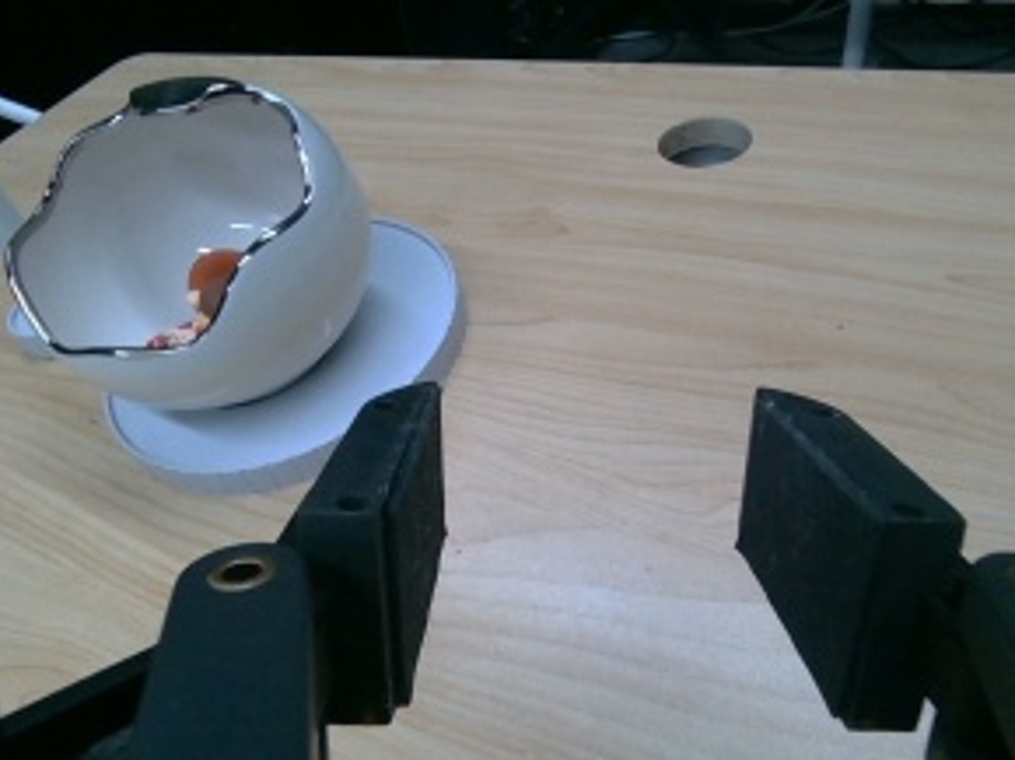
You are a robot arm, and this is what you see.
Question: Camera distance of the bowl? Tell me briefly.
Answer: The bowl sits about 34.6 centimeters away.

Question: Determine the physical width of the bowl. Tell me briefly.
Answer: Maybe 12.3 centimeters.

